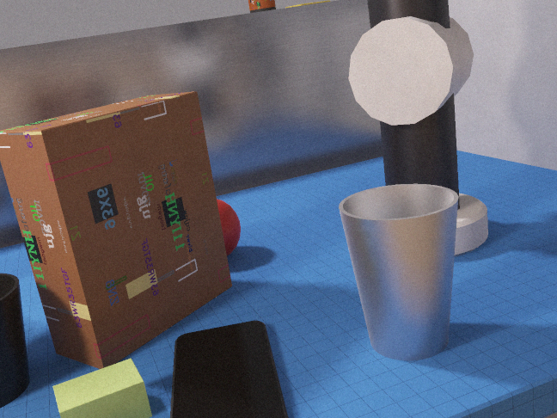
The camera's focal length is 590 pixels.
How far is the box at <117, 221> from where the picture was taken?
464 millimeters

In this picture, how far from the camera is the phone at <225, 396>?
394 millimeters

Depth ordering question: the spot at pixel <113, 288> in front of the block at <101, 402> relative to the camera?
no

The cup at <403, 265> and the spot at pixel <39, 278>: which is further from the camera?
the spot at pixel <39, 278>

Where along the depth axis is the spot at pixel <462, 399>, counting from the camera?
370 millimeters

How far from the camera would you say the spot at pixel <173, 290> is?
518 millimeters

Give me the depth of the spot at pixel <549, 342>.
417 millimeters

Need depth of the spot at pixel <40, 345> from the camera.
521 millimeters

